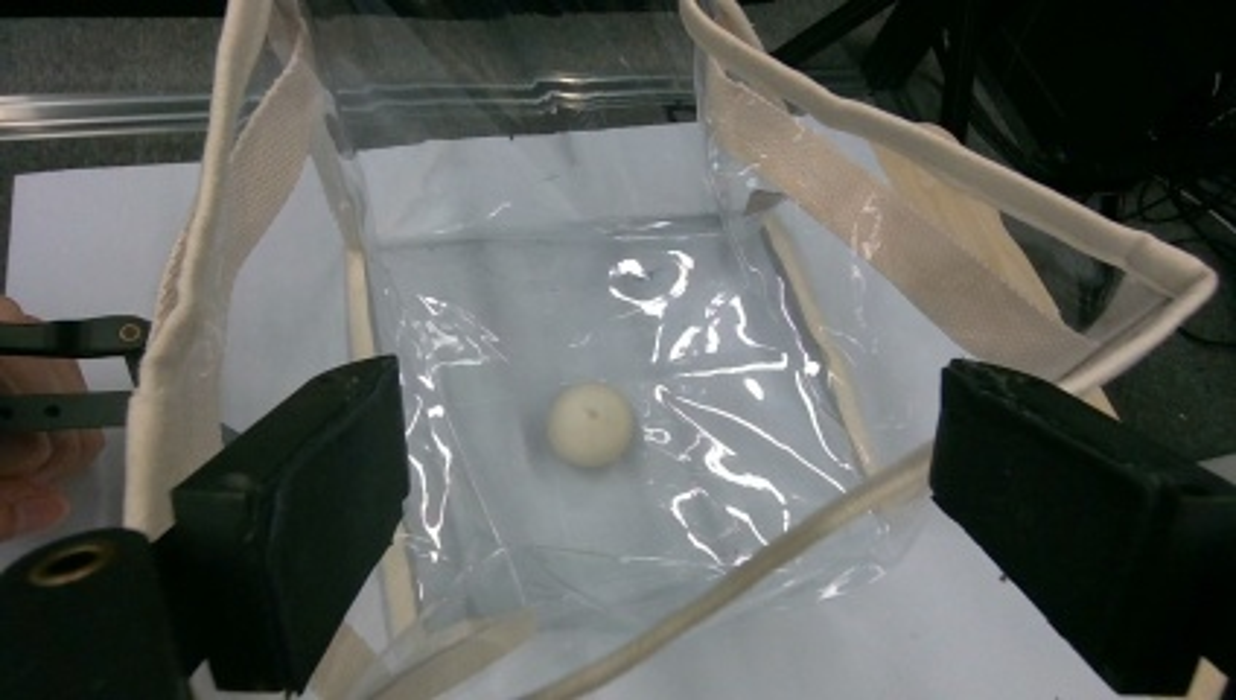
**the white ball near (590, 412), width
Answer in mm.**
Around 42 millimeters

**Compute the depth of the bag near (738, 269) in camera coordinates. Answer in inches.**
Around 14.7 inches

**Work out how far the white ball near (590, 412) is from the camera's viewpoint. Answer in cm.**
Around 31.3 centimeters

